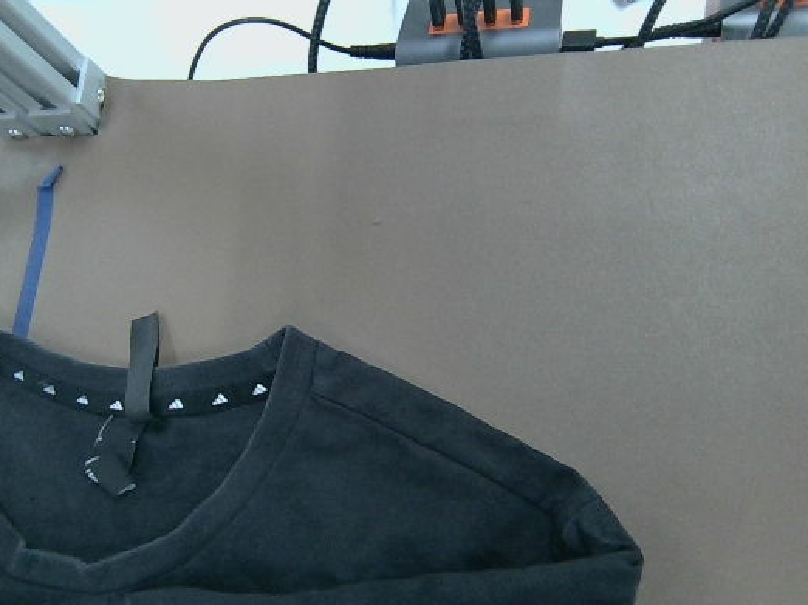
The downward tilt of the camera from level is 69°.
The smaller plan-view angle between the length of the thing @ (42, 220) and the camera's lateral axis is 82°.
